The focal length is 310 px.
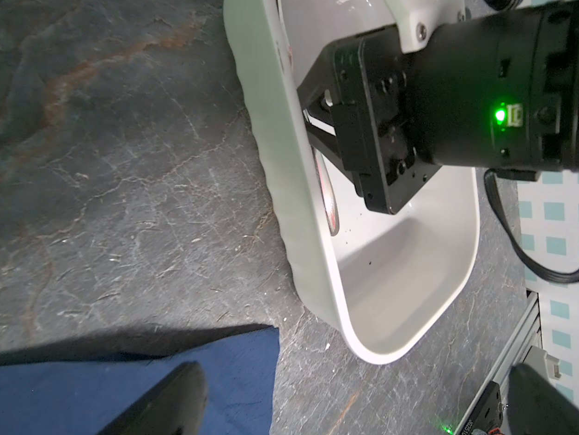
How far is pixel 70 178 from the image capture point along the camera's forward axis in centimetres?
15.7

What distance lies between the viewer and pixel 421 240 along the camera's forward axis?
0.271 metres

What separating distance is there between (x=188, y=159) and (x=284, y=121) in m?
0.064

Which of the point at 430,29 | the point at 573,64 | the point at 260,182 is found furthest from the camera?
the point at 260,182

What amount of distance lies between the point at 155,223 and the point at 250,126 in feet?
0.241

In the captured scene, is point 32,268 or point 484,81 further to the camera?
point 32,268

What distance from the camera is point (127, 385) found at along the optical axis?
0.161 meters

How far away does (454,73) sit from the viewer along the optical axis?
0.102 metres

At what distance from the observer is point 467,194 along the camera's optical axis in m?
0.236

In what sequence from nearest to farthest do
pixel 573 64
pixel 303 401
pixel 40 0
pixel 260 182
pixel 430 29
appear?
pixel 573 64 < pixel 430 29 < pixel 40 0 < pixel 260 182 < pixel 303 401

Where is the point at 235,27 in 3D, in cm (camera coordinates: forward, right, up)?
(16.5, -2.6, 9.1)

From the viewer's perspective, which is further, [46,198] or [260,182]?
[260,182]

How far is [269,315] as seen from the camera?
21.3cm

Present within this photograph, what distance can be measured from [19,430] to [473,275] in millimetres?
405

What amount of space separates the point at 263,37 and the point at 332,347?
20.4 cm

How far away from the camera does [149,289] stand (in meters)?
0.176

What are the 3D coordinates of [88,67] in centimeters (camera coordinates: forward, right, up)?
(15.7, -8.7, 6.3)

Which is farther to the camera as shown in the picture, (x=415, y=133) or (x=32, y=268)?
(x=32, y=268)

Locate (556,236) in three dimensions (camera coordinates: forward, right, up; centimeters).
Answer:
(45.3, 45.7, -3.2)

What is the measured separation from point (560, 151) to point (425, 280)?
0.172 m

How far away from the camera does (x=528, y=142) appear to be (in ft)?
0.297

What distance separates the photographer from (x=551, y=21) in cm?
8.0

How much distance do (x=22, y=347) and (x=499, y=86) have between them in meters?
0.208
